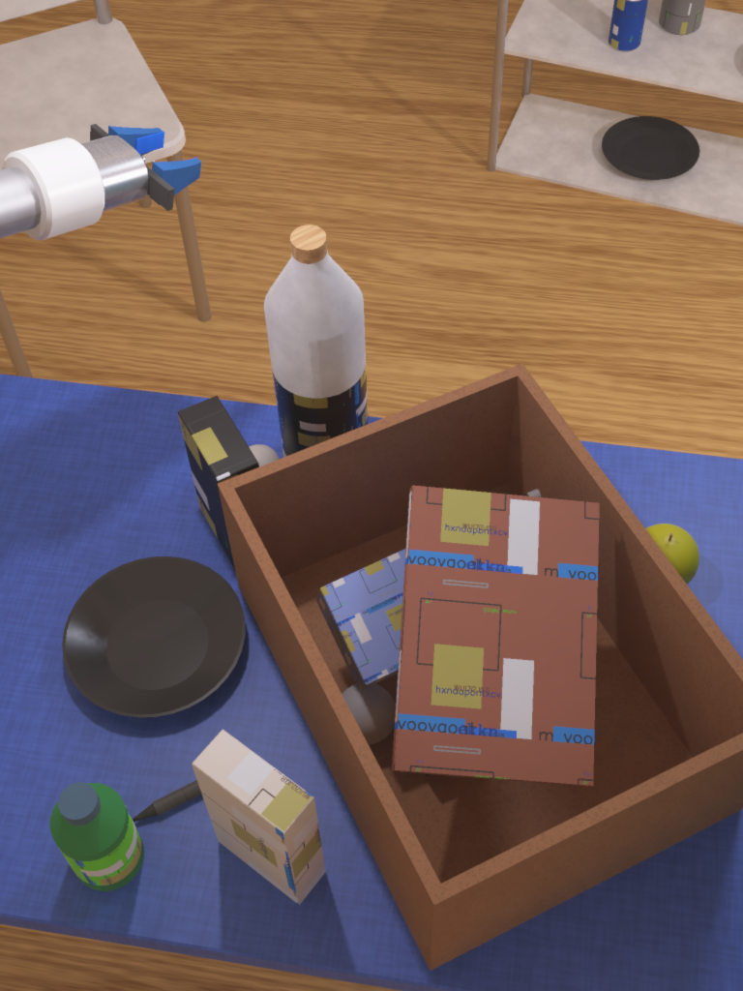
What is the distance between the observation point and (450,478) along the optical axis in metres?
1.216

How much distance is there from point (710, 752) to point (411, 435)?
385mm

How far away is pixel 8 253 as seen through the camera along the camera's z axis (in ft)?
8.870

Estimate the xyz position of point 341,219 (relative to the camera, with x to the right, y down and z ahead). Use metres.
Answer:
(-0.065, -0.604, 2.742)

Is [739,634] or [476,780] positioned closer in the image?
[476,780]

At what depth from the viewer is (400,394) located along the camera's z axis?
2.452m

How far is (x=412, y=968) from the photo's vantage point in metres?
1.003

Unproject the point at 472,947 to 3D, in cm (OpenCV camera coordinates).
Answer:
(8.1, 36.4, 100.8)

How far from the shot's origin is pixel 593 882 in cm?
102.6

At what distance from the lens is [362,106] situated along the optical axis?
296.2cm

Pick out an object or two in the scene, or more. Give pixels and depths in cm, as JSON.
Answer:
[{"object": "ball", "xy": [371, 711], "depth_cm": 107.3}, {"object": "book", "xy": [498, 638], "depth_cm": 99.8}]

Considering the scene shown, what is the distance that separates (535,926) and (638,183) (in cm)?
209.2

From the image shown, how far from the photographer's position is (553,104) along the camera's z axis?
2940mm

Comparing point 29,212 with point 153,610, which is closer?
point 29,212

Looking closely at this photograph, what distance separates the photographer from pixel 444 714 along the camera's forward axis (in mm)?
978

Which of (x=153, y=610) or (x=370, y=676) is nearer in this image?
(x=370, y=676)

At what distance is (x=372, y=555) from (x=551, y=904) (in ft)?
1.223

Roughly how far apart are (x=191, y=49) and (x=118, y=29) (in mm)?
746
